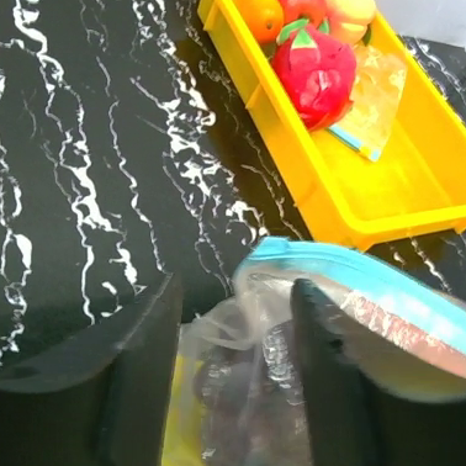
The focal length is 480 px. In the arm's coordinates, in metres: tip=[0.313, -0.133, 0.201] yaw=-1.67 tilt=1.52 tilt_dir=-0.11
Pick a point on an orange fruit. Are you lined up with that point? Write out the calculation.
Orange fruit: pixel (260, 10)
Going straight down, the gripper lands at: (121, 439)
Error right in the picture ≈ 0.061 m
Error up in the picture ≈ 0.403 m
Picture right, in the arm's axes = (cos(yaw), sin(yaw)) = (cos(-1.67), sin(-1.67)) = (-0.099, -0.995)
Picture up, in the arm's axes = (-sin(yaw), cos(yaw)) = (0.995, -0.099)
Move = error right * picture right + error up * picture up = 0.061 * (-0.099, -0.995) + 0.403 * (0.995, -0.099) = (0.395, -0.101) m
New position = tip + move = (0.313, -0.133) + (0.395, -0.101) = (0.708, -0.234) m
Length of the move = sqrt(0.395^2 + (-0.101)^2) = 0.408 m
Lined up (within 0.02 m)? 0.408 >= 0.02, so no
